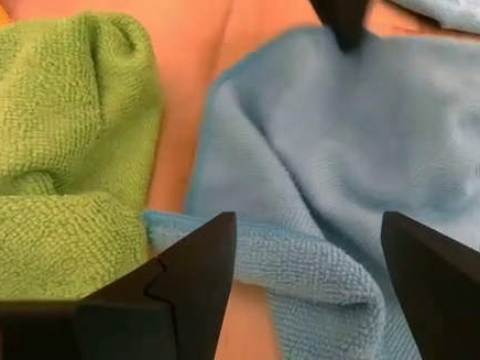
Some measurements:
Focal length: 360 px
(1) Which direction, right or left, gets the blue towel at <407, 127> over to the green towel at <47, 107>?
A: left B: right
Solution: A
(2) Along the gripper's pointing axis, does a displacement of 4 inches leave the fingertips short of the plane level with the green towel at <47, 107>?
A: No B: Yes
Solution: A
